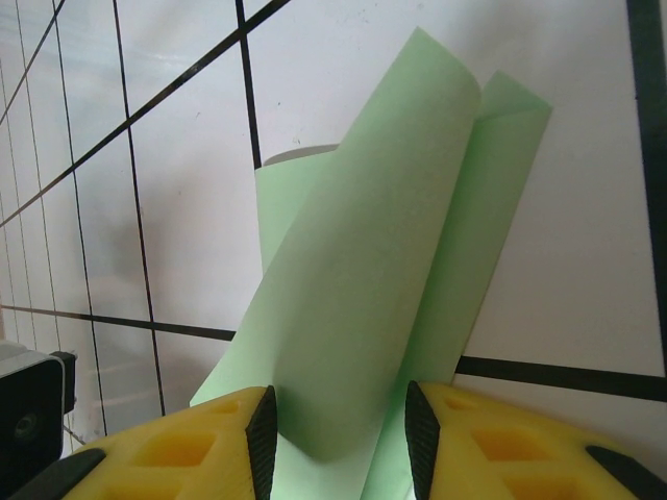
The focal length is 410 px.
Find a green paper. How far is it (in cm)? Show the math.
Pixel: (511, 125)
Edges: (426, 284), (482, 301)
Apparent size = sqrt((482 - 426)^2 + (301 - 284)^2) = 59 px
True size: about 1.2 cm
Distance from the camera = focal length * true size / apparent size = 410 * 1.2 / 59 = 8.3 cm
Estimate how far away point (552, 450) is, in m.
0.06
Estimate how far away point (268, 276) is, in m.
0.11
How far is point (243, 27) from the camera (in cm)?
13.0
